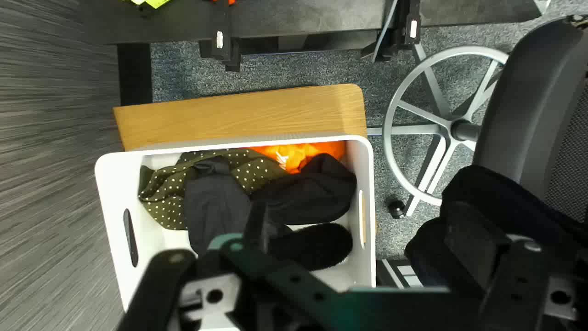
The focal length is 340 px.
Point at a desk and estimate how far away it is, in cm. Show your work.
Location: (243, 116)
Opposite edges: (117, 123), (365, 109)
Size in pixels = √((365 − 117)² + (123 − 109)²) = 248 px
Physical size ≈ 45.3 cm
Depth = focal length × physical size ÷ size in pixels = 340 × 45.3 ÷ 248 = 62.1 cm
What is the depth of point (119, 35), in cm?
43.6
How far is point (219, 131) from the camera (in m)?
0.612
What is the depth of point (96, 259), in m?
0.882
